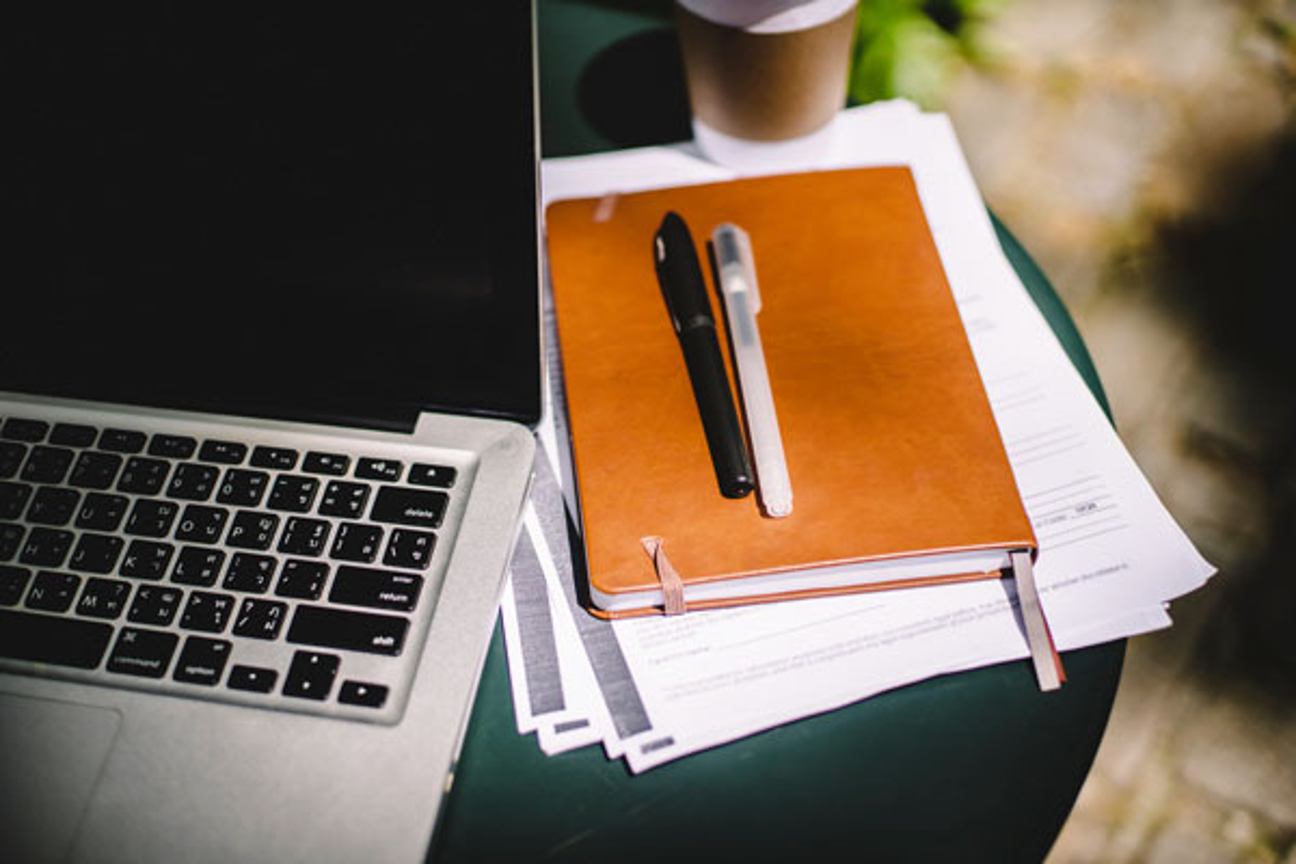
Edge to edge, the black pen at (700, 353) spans 0.5in.
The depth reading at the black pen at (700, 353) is 16.3in.
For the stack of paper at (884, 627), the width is 8.6in.
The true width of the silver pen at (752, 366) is 0.4in.
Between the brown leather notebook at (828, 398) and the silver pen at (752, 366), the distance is 1.2in.
